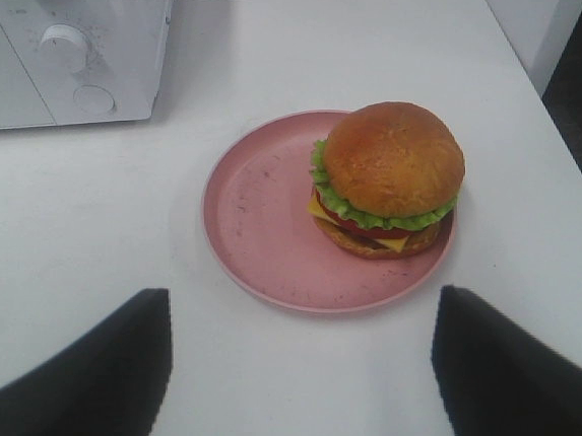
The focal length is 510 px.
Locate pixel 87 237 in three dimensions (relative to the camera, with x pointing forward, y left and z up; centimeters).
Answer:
(43.8, 17.2, -1.6)

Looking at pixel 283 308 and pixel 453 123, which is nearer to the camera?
pixel 283 308

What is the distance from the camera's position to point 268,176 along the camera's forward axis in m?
0.459

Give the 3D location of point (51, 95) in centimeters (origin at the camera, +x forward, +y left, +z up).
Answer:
(46.3, 21.6, 11.1)

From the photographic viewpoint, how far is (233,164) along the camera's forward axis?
1.491ft

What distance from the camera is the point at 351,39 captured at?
58.8 cm

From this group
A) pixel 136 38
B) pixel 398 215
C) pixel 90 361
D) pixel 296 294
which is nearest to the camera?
pixel 90 361

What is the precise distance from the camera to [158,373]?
0.371ft

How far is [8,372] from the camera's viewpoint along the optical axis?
37.2cm

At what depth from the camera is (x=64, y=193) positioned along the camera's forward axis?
46.7 centimetres

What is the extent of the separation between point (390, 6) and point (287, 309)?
16.93 inches

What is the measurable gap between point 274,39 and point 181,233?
28.1cm

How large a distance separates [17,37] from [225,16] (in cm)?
26.7

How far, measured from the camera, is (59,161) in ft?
1.611

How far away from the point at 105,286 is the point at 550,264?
35.1cm

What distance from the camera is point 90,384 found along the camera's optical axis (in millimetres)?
80

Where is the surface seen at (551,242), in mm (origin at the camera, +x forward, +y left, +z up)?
(413, -211, -20)

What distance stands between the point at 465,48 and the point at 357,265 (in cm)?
32.4

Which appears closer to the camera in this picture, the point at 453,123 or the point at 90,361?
the point at 90,361

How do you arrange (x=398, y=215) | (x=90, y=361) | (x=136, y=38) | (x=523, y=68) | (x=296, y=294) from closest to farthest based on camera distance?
(x=90, y=361)
(x=398, y=215)
(x=296, y=294)
(x=136, y=38)
(x=523, y=68)

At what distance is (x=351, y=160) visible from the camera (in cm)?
35.3

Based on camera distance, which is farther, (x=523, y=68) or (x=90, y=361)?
(x=523, y=68)

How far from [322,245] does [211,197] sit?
0.340 ft
